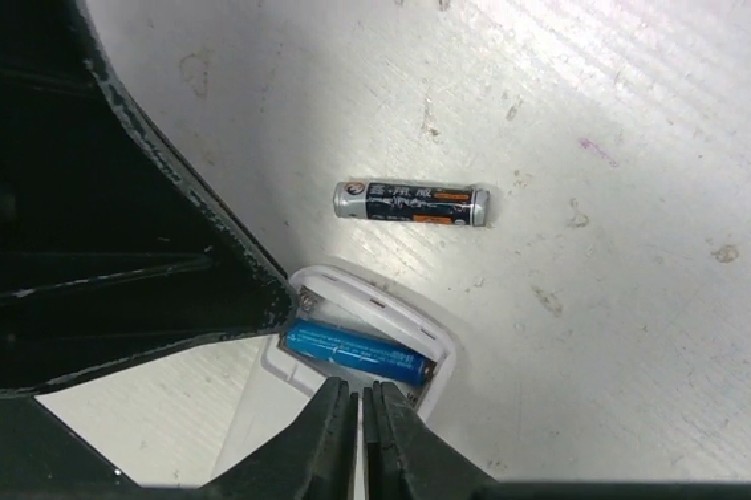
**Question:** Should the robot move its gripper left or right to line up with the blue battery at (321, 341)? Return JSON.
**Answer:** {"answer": "left"}

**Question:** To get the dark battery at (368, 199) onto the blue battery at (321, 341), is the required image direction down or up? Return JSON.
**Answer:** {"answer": "down"}

